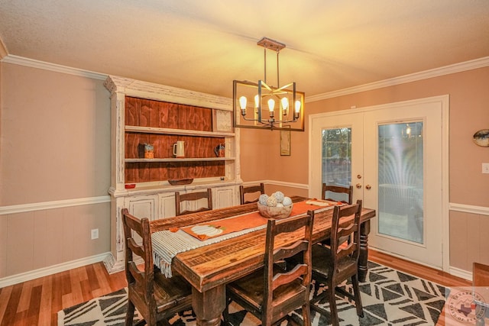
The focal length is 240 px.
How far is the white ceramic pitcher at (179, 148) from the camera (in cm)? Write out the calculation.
Edges: (178, 140), (178, 157)
Real span ≈ 24.9 cm
Apparent span = 157 - 140 = 17 px
Distance = focal length * real span / apparent span = 240 * 24.9 / 17 = 351.5 cm
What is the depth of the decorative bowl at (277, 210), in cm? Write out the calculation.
Edges: (257, 208), (292, 209)
Real span ≈ 31.8 cm
Apparent span = sqrt((292 - 257)^2 + (209 - 208)^2) = 35 px
Distance = focal length * real span / apparent span = 240 * 31.8 / 35 = 218.1 cm
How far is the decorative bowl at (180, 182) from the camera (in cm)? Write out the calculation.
Edges: (168, 182), (193, 180)
Real span ≈ 36.1 cm
Apparent span = sqrt((193 - 168)^2 + (182 - 180)^2) = 25 px
Distance = focal length * real span / apparent span = 240 * 36.1 / 25 = 346.6 cm
